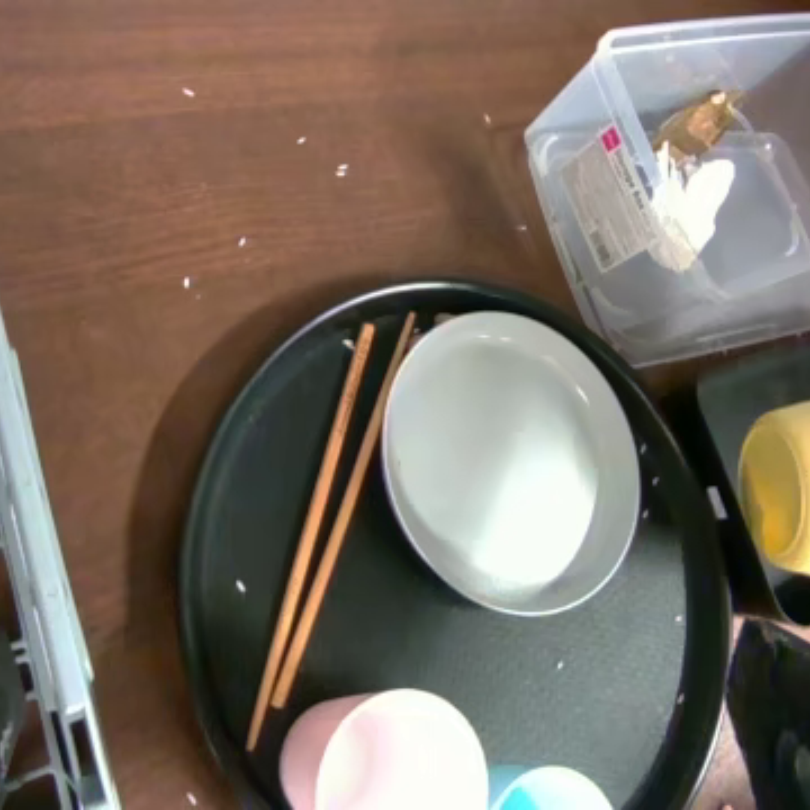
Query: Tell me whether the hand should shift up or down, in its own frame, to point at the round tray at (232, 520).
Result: Down.
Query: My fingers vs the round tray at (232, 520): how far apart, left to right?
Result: Left by 7.7 cm.
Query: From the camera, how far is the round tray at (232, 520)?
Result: 38.2 cm.
